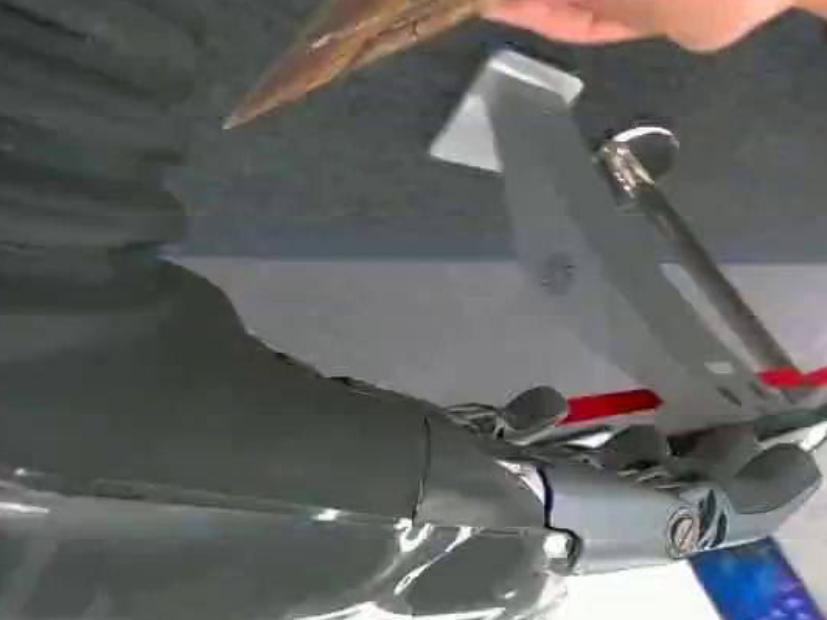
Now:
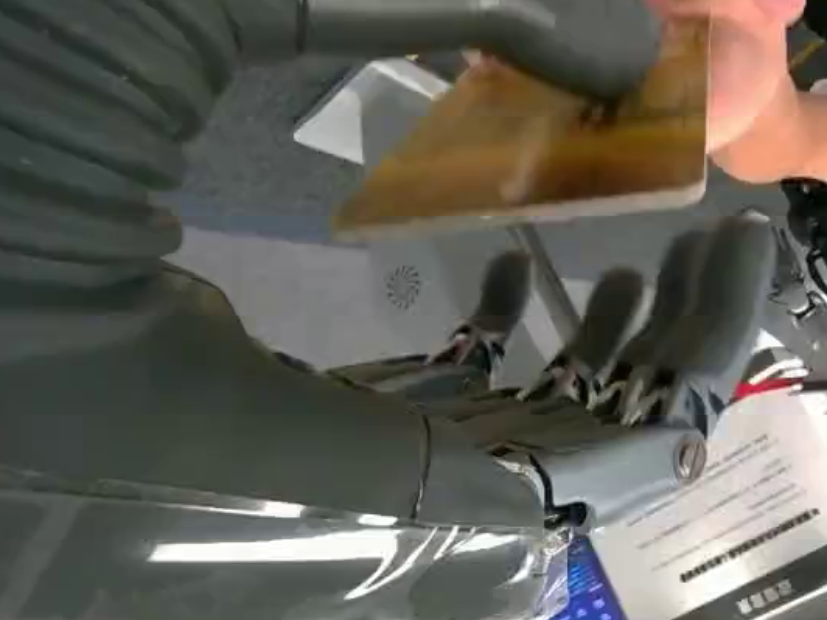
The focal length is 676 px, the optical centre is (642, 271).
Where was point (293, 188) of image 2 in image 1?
[439, 208]
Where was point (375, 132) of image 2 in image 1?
[505, 131]
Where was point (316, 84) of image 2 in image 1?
[444, 97]
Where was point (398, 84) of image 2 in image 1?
[519, 82]
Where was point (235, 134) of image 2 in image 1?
[381, 161]
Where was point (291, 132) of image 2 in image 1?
[427, 150]
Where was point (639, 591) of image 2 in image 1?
out of view
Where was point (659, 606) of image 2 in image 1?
out of view
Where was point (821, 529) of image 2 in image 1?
out of view
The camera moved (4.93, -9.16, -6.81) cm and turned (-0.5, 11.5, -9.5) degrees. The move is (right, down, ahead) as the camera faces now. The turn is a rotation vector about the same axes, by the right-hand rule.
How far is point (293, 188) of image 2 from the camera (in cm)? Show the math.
Match in image 1: (439, 208)
Lens distortion: small
With the camera's turn undone = (439, 208) rotated by (0.5, -11.5, 9.5) degrees = (295, 149)
Shift in y = 149 − 188 = -39 px
Pixels from centre = 149 − 271 = -122 px
Depth = (focal length × move down − pixels from centre × move ahead) ÷ shift = (676 × (-9.16) − (-122) × (-6.81)) ÷ (-39) = (-6192.16 − 830.82) ÷ (-39) = -7022.98 ÷ (-39) = 180.1 cm
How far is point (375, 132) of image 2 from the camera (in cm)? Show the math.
Match in image 1: (505, 131)
Lens distortion: small
With the camera's turn undone = (505, 131) rotated by (0.5, -11.5, 9.5) degrees = (384, 82)
Shift in y = 82 − 132 = -50 px
Pixels from centre = 82 − 271 = -189 px
Depth = (focal length × move down − pixels from centre × move ahead) ÷ shift = (676 × (-9.16) − (-189) × (-6.81)) ÷ (-50) = (-6192.16 − 1287.09) ÷ (-50) = -7479.25 ÷ (-50) = 149.6 cm
